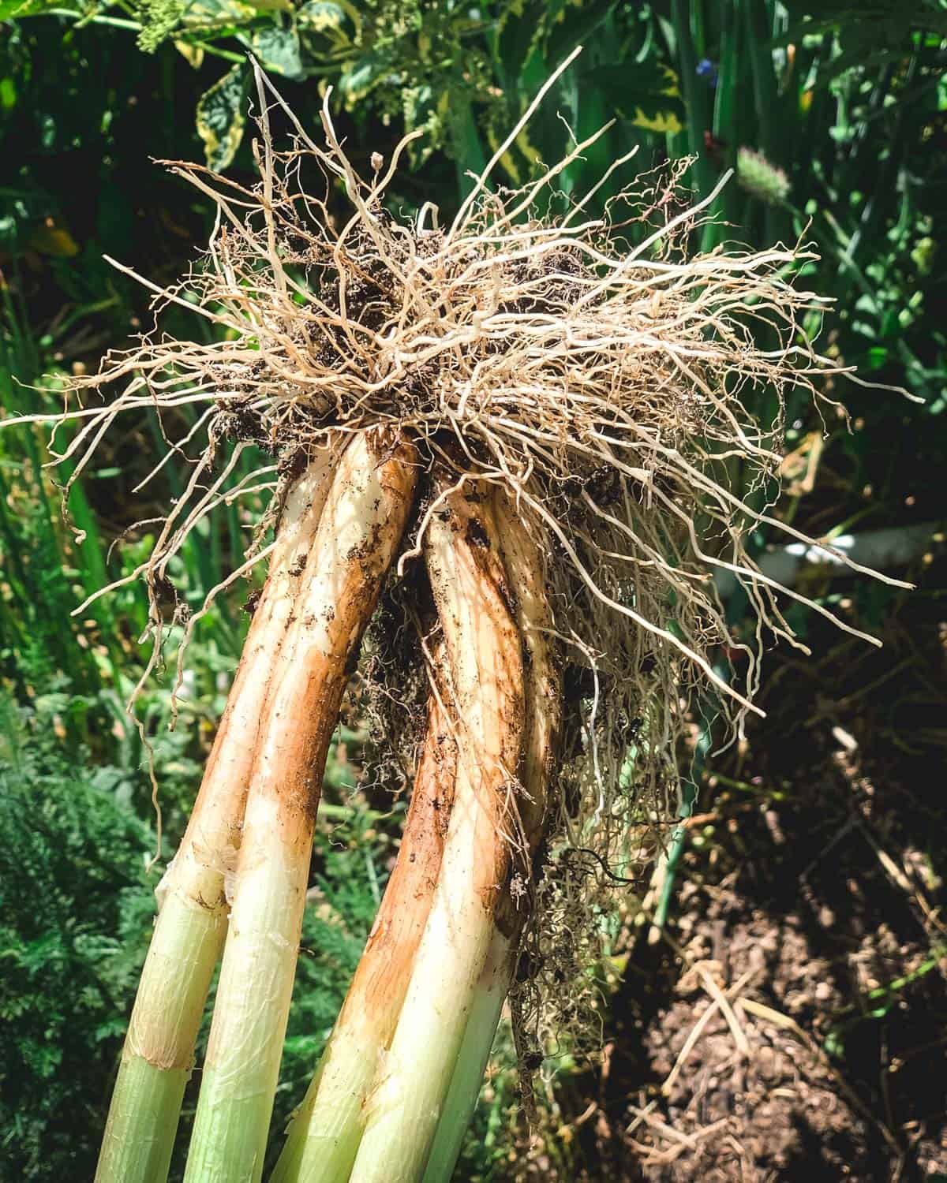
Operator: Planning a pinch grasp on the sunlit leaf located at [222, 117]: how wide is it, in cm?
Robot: 2.7 cm
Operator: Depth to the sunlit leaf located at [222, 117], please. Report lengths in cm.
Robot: 81.4 cm
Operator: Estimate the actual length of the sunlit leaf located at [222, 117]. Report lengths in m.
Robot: 0.055 m
